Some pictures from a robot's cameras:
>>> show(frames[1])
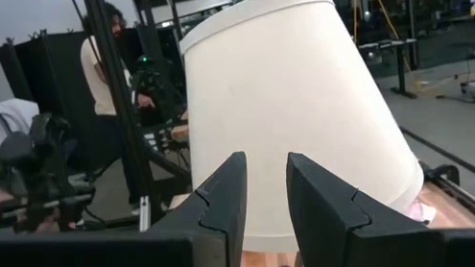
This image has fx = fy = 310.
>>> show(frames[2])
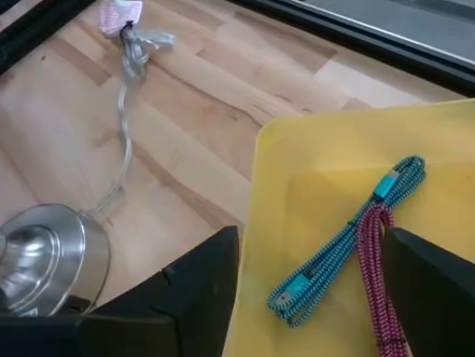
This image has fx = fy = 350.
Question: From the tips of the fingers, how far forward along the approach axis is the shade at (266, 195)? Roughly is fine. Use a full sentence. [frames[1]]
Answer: Along where the gripper points, the separation between its tips and the shade at (266, 195) is 12 cm.

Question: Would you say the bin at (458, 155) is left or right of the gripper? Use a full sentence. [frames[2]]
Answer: Horizontally, the bin at (458, 155) is offset from the gripper to the right.

